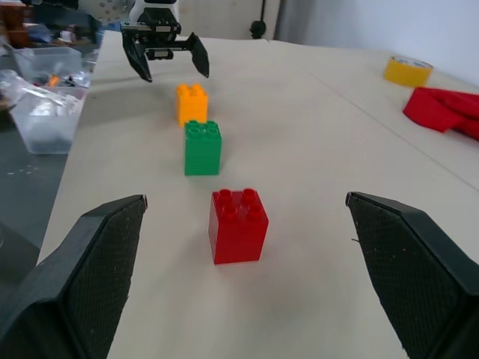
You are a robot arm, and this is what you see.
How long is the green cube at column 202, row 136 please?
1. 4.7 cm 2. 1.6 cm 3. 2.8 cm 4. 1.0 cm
1. 4.7 cm

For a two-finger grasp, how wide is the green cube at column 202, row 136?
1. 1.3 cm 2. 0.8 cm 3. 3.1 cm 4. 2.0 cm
3. 3.1 cm

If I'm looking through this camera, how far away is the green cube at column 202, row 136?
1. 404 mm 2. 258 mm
2. 258 mm

